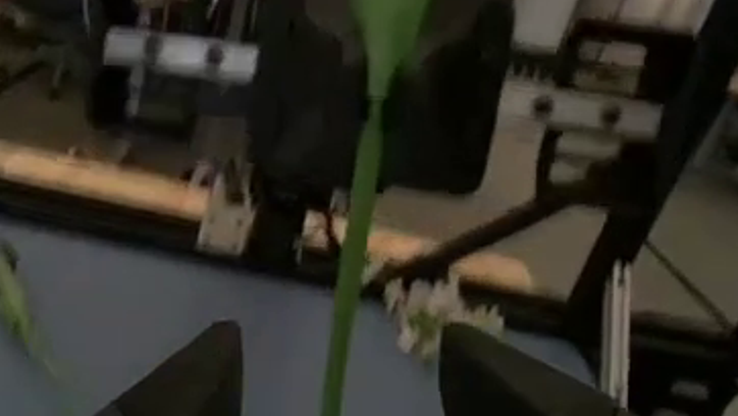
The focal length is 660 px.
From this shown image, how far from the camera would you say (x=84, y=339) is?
535mm

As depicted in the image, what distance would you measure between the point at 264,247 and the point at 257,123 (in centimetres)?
54.6

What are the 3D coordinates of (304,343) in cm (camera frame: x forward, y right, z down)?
(62.6, -6.3, 13.0)

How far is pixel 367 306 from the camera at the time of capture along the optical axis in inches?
28.51

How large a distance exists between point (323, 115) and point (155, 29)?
68 millimetres

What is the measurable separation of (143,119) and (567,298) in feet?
2.323

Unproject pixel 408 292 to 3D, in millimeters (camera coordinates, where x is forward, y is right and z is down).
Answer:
(731, 41, 93)

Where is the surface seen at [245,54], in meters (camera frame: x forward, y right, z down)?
(0.200, -0.038, -0.047)

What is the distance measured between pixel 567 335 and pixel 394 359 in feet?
0.809

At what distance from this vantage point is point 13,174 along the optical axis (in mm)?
737

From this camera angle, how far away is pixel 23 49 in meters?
3.855

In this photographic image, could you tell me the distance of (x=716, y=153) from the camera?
574.3cm

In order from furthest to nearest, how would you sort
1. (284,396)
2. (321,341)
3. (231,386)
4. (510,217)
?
(510,217) → (321,341) → (284,396) → (231,386)

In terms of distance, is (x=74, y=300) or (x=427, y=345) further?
(x=427, y=345)

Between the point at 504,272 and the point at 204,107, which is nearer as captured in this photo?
the point at 204,107

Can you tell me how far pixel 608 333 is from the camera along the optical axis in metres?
0.736

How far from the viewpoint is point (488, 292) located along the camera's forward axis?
813 millimetres

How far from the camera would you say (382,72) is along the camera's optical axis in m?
0.131

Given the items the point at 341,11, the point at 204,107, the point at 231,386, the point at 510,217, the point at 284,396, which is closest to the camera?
the point at 231,386

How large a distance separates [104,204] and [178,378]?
0.716 metres

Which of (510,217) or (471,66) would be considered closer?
(471,66)

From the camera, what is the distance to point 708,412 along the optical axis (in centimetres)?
84.0

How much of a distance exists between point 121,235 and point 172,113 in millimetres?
525
